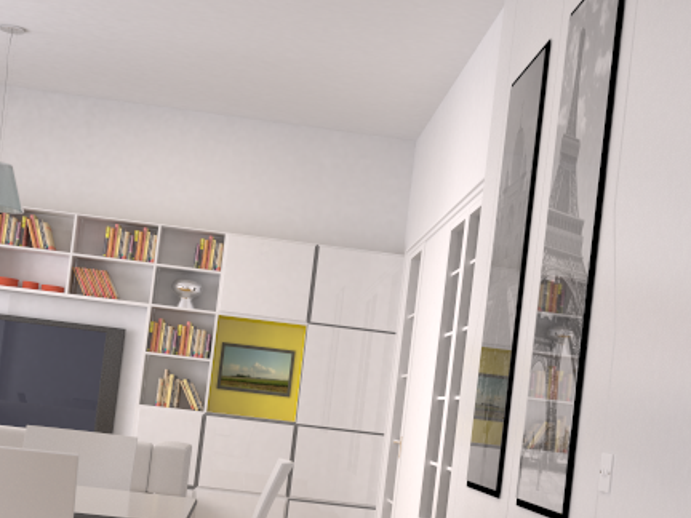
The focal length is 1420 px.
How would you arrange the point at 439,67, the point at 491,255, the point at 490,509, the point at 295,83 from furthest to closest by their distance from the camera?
the point at 295,83, the point at 439,67, the point at 491,255, the point at 490,509

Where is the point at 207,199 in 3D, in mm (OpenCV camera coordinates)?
(-1153, -496, 11957)

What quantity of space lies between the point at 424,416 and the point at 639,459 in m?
5.70

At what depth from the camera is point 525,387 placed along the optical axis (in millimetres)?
5128

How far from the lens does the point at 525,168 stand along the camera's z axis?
5.63 meters

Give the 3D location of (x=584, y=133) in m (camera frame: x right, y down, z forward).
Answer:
(0.78, -0.41, 4.61)

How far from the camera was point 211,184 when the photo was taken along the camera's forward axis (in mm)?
11972

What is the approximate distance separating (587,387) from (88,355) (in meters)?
7.94

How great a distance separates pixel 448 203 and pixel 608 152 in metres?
5.06

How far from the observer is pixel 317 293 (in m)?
11.5

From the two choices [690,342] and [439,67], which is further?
[439,67]

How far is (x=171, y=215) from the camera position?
11.9m

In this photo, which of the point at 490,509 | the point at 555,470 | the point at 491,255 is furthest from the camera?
the point at 491,255

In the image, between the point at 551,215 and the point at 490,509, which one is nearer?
the point at 551,215

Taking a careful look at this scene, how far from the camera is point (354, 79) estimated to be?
33.4ft

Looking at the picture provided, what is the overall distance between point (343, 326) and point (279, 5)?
3.63 m

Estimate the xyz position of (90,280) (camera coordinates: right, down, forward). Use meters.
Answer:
(-2.05, 0.18, 11.50)

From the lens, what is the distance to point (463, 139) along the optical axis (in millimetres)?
9071

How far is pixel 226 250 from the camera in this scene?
11.6 metres

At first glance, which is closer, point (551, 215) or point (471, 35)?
point (551, 215)

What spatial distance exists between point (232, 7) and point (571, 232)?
4.61m

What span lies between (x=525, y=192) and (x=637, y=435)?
2.10 meters

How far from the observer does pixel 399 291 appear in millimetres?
11598
